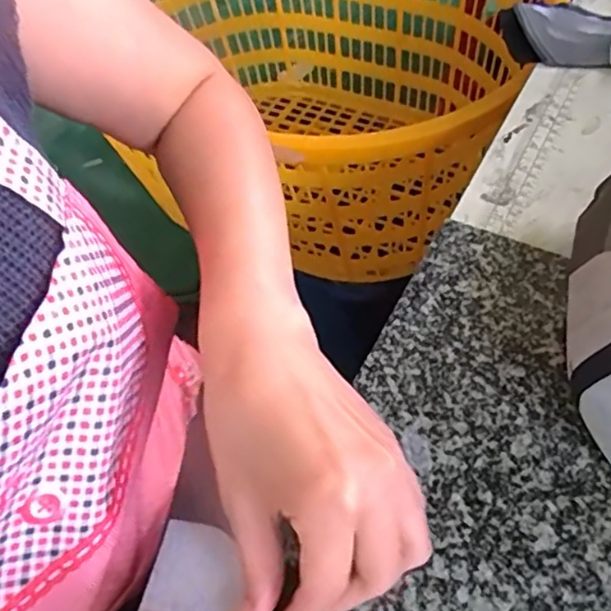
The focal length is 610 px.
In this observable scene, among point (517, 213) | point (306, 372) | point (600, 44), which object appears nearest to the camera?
point (306, 372)

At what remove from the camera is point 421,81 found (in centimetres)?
94.1

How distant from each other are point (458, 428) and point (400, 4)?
75.4 cm

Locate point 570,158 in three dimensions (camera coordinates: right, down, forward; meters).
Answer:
(0.196, -0.109, 0.428)

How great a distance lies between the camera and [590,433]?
29.2 cm

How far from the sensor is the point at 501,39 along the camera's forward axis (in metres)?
0.78

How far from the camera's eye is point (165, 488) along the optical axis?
35.9 centimetres

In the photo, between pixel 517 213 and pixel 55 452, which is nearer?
pixel 55 452

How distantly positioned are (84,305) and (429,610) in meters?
0.20

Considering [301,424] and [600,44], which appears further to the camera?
[600,44]

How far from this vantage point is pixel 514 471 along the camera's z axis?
0.979 feet

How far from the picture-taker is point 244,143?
1.193 feet

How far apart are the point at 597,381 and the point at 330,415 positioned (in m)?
0.13

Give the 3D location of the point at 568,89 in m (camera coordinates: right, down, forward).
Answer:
(0.214, -0.175, 0.470)

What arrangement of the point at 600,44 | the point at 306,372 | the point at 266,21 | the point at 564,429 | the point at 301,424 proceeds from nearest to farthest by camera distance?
the point at 301,424, the point at 306,372, the point at 564,429, the point at 600,44, the point at 266,21

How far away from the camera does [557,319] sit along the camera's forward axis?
34.0cm

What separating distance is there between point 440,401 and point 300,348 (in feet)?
0.30

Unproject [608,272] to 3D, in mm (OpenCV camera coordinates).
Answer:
(164, -18, 311)

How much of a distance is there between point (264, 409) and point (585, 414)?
0.16 m

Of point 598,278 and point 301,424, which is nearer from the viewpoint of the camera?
point 301,424

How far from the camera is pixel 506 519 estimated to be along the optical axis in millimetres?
287

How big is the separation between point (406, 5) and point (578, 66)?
463 millimetres

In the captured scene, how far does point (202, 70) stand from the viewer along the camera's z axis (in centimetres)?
37.5
